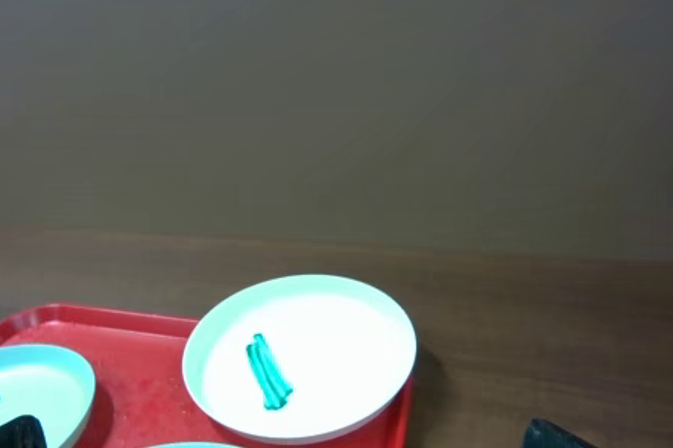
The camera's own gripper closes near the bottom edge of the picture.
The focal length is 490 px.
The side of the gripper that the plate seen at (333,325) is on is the right.
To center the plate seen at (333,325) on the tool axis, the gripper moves 1.7 inches right and 6.2 inches down.
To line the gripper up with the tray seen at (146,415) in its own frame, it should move 4.2 inches left and 7.6 inches down.
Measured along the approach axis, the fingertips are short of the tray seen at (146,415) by 8.7 inches.
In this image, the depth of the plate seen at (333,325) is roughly 16.9 inches.
